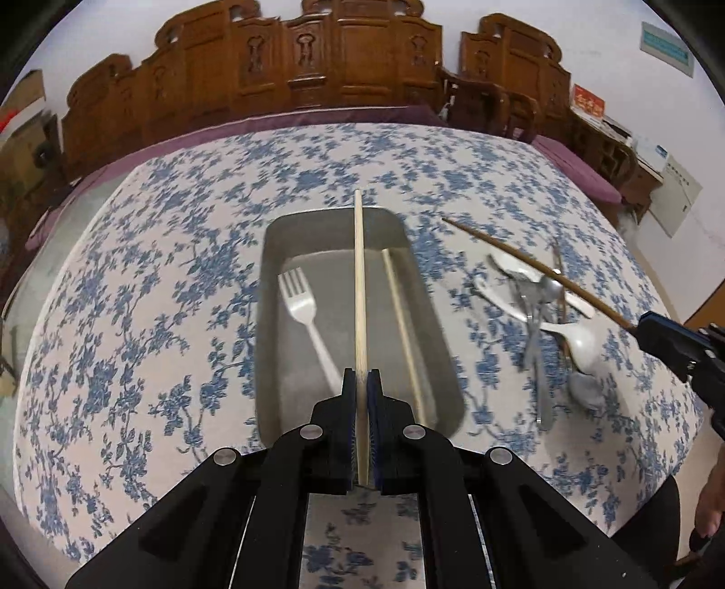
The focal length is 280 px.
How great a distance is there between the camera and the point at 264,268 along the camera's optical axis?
8.37 inches

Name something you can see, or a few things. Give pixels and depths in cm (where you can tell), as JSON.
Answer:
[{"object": "blue floral cloth", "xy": [181, 272], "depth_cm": 26.9}, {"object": "white plastic fork", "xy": [304, 317], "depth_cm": 23.7}, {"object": "pale wooden chopstick", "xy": [359, 290], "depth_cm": 15.4}, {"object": "grey metal tray", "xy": [272, 344]}]

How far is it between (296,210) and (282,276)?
5.45 inches

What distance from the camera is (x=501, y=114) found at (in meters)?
0.578

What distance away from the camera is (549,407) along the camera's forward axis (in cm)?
19.6

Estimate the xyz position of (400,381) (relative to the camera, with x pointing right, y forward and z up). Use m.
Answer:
(0.030, 0.212, -0.057)

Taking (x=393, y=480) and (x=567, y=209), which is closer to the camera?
(x=393, y=480)

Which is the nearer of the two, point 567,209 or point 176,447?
point 176,447

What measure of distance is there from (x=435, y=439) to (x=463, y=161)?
0.519 metres

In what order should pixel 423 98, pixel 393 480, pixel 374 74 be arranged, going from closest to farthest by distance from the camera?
1. pixel 393 480
2. pixel 374 74
3. pixel 423 98

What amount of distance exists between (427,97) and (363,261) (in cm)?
125.4

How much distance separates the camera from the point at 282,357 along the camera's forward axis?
0.718 ft

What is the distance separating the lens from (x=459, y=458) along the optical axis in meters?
0.066

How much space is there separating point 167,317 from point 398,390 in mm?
236

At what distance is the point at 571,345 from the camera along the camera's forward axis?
21.6 centimetres

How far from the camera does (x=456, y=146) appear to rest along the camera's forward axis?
491 mm

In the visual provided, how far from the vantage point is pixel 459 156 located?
0.460m

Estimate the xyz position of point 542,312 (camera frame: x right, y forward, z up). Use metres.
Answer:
(0.193, 0.255, -0.005)
